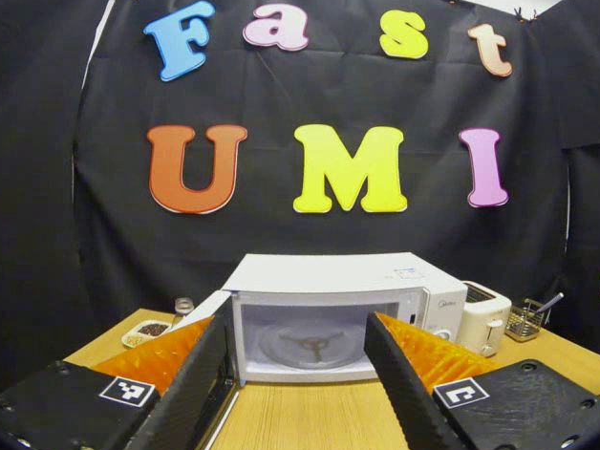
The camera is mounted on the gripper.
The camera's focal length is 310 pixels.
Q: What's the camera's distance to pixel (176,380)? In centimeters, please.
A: 8.6 cm
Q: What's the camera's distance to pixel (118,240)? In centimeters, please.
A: 79.0 cm
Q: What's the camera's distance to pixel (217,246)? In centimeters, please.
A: 82.7 cm
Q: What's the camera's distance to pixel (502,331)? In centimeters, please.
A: 47.3 cm
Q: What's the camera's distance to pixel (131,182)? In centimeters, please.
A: 78.0 cm
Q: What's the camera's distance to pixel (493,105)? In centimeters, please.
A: 82.3 cm
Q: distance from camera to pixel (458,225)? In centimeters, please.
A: 84.7 cm
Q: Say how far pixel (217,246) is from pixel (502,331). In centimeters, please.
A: 73.6 cm
